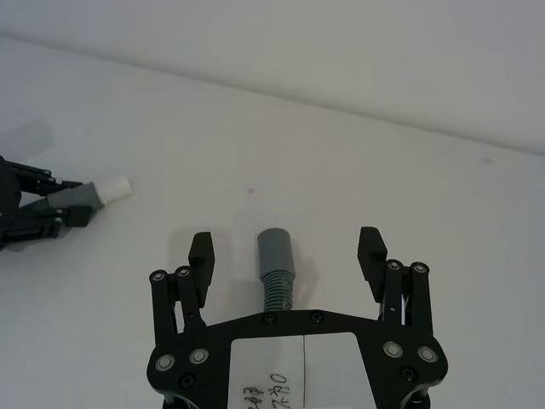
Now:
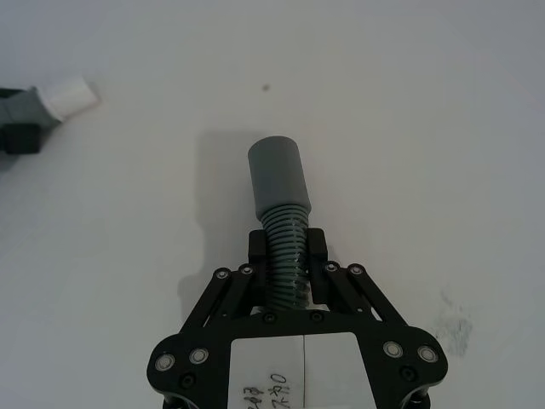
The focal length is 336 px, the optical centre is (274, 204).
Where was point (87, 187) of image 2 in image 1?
[119, 251]
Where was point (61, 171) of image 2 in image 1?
[102, 239]
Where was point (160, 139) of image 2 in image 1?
[173, 223]
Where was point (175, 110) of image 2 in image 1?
[185, 205]
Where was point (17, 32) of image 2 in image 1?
[81, 146]
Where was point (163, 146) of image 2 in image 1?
[175, 228]
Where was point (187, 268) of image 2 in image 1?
hidden
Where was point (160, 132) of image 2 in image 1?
[173, 219]
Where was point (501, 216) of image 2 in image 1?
hidden
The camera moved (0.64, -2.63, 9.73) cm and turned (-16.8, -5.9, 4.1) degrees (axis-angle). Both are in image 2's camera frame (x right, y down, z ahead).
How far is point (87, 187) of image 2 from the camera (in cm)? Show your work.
Match in image 1: (119, 251)
Lens distortion: small
Corrected for the turn = (119, 251) rotated by (16.8, 5.9, -4.1) degrees = (160, 161)
Shift in x = 160 - 87 = 73 px
Pixels from centre = 160 - 274 = -114 px
Depth = (focal length * move right - pixels from centre * move ahead) / shift = (336 * 0.64 - (-114) * 9.73) / 73 = (215.04 - (-1109.22)) / 73 = 1324.26 / 73 = 18.1 cm
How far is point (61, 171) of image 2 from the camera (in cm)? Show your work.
Match in image 1: (102, 239)
Lens distortion: small
Corrected for the turn = (102, 239) rotated by (16.8, 5.9, -4.1) degrees = (142, 151)
Shift in x = 142 - 61 = 81 px
Pixels from centre = 142 - 274 = -132 px
Depth = (focal length * move right - pixels from centre * move ahead) / shift = (336 * 0.64 - (-132) * 9.73) / 81 = (215.04 - (-1284.36)) / 81 = 1499.4 / 81 = 18.5 cm
